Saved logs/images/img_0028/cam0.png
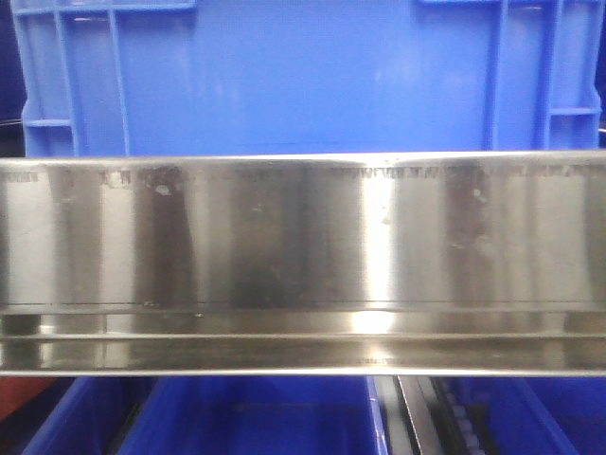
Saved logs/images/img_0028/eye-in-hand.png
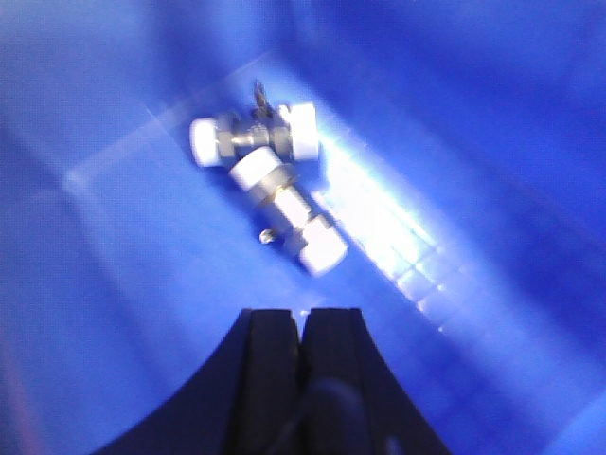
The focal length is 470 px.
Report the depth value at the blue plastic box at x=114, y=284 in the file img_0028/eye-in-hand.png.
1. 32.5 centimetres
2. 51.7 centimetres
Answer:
1. 32.5 centimetres
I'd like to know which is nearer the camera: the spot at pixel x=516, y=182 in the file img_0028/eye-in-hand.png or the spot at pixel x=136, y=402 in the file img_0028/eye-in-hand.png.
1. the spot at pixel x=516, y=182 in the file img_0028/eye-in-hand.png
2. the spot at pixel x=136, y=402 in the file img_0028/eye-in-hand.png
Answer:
2. the spot at pixel x=136, y=402 in the file img_0028/eye-in-hand.png
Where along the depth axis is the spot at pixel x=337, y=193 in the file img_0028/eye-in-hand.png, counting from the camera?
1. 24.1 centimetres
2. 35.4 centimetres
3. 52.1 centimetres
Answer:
2. 35.4 centimetres
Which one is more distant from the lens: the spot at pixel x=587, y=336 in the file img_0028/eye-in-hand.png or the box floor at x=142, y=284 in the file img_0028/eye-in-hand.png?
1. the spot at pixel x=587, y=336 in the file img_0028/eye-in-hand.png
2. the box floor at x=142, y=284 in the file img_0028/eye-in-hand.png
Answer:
2. the box floor at x=142, y=284 in the file img_0028/eye-in-hand.png
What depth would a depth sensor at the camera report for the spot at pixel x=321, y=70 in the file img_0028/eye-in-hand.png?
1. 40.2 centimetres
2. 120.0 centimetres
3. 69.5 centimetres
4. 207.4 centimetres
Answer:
1. 40.2 centimetres
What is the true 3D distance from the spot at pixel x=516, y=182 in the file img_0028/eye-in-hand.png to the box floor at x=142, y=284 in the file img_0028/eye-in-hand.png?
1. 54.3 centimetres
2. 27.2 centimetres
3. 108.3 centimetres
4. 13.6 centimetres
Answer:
2. 27.2 centimetres
